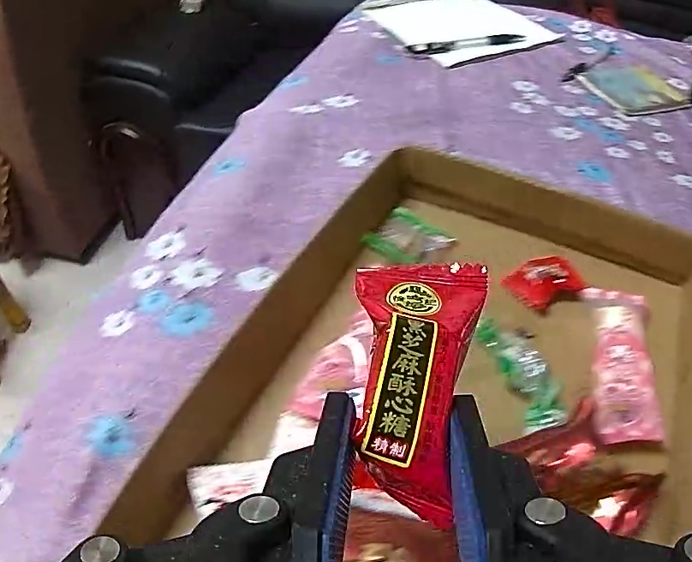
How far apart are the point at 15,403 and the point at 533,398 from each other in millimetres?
1289

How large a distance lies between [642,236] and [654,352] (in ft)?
0.235

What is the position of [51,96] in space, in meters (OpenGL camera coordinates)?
(-0.727, 0.438, -1.082)

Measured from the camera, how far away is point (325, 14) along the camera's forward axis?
1341 mm

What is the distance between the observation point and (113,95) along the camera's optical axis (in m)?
1.166

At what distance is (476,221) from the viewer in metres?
0.325

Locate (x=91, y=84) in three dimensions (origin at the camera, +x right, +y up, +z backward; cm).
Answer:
(-65.5, 48.7, -115.6)

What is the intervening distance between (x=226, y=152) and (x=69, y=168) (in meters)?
1.092

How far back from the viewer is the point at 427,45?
0.520 meters

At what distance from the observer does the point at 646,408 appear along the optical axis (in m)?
0.210

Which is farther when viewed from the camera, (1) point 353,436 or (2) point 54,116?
(2) point 54,116

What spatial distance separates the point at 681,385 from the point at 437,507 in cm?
19.2

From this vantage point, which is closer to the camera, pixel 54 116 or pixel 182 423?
pixel 182 423

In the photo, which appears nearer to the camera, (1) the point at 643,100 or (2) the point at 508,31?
(1) the point at 643,100

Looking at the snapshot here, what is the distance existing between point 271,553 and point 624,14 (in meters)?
1.566

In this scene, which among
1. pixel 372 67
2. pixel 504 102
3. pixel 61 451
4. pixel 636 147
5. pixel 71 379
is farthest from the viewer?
pixel 372 67

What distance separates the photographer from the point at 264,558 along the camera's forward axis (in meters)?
0.072

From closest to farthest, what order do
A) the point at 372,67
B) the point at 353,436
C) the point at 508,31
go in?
1. the point at 353,436
2. the point at 372,67
3. the point at 508,31

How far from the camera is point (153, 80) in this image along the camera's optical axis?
1.117m

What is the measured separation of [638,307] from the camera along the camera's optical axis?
25.4cm

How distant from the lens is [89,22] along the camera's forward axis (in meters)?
1.100

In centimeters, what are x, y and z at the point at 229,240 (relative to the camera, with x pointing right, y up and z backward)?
(-7.0, 2.4, -30.8)

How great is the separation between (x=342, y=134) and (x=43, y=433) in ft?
0.957
